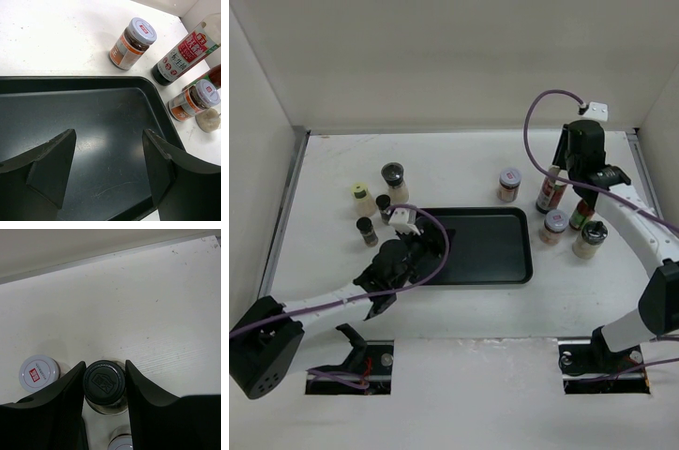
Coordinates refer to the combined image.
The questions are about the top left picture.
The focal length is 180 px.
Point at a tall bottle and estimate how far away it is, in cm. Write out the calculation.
Position in the image: (191, 50)
Endpoints: (195, 27), (216, 49)
Size in the image = √((216 - 195)² + (49 - 27)²) = 30 px
Physical size ≈ 6.1 cm
Depth = focal length × physical size / size in the image = 180 × 6.1 / 30 = 36.6 cm
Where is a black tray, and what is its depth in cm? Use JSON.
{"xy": [62, 115], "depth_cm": 28.6}
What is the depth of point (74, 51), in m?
0.362
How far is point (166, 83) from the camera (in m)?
0.450
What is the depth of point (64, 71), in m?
0.328
